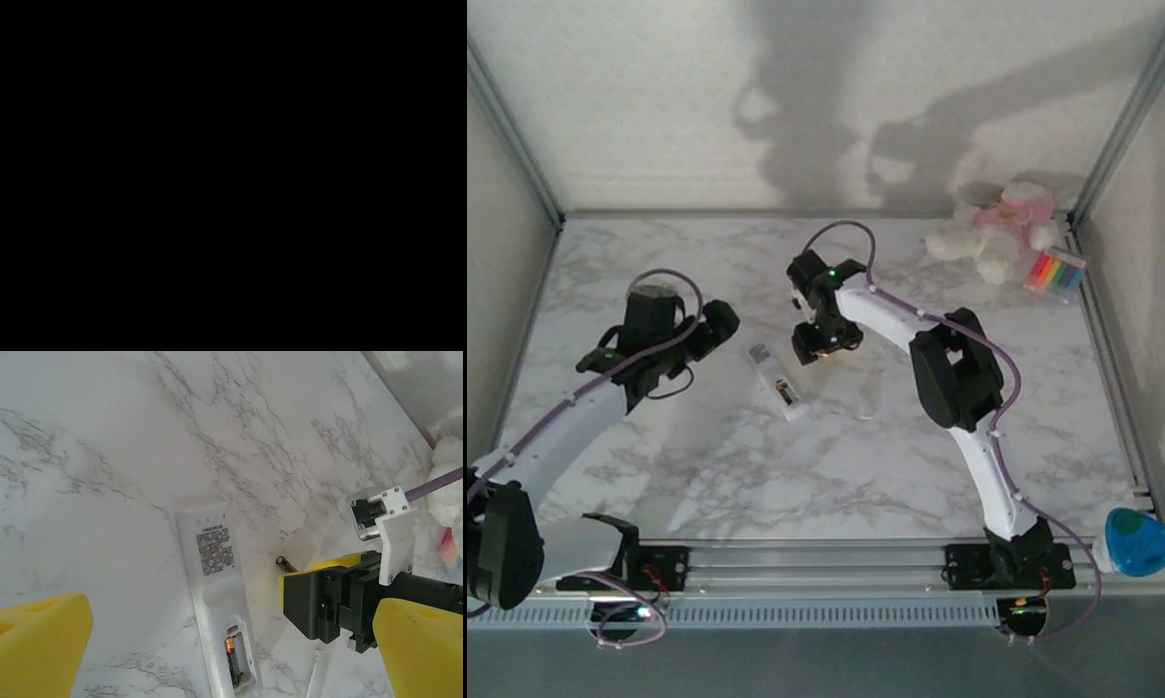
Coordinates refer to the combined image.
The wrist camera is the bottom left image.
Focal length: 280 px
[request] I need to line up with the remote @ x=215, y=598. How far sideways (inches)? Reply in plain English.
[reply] 0.6 in to the left, more or less.
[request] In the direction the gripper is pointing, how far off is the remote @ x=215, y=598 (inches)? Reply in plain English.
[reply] About 4.2 in.
